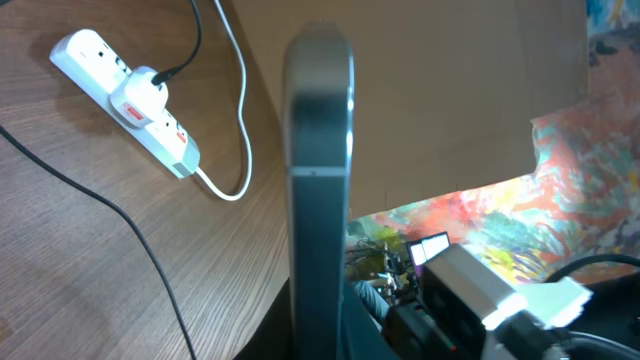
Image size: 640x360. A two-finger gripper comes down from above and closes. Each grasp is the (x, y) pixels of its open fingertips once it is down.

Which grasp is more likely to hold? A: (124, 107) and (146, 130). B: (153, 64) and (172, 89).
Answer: B

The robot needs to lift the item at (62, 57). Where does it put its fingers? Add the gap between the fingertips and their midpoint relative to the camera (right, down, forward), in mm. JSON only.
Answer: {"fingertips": [[145, 60], [176, 97]], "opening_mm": 50, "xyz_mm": [-181, -116, 368]}

